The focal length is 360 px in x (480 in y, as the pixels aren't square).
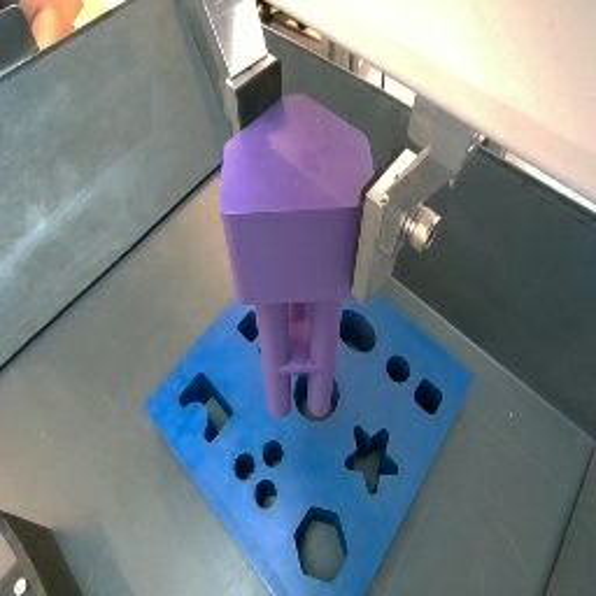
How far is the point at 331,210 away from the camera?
0.124 metres

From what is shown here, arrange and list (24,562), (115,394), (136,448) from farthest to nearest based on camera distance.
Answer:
1. (115,394)
2. (136,448)
3. (24,562)

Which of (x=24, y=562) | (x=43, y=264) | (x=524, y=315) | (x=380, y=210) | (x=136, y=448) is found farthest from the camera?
(x=43, y=264)

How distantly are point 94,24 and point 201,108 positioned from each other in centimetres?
15.4

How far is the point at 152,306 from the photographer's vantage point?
459 mm

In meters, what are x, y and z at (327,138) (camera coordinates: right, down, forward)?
(0.014, -0.045, 0.138)

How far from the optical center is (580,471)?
35.1 centimetres

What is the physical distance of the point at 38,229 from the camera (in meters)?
0.443

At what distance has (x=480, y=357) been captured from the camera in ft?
1.334

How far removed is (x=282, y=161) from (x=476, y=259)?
302 mm

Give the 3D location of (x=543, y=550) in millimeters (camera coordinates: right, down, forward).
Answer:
(227, 171, 324)

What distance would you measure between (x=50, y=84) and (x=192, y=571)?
45.4 cm

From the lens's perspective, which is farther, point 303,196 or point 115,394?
point 115,394

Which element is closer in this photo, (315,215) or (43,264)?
(315,215)

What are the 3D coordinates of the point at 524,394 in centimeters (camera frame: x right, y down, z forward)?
(25.0, 7.8, 38.5)

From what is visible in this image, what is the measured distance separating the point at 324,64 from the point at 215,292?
0.791 ft

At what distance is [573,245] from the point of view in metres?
0.296

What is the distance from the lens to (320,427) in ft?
1.089

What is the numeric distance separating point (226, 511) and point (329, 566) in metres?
0.102

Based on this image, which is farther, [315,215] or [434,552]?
[434,552]

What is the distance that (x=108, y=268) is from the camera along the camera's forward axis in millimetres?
488

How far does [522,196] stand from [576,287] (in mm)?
75

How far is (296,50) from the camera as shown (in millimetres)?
427
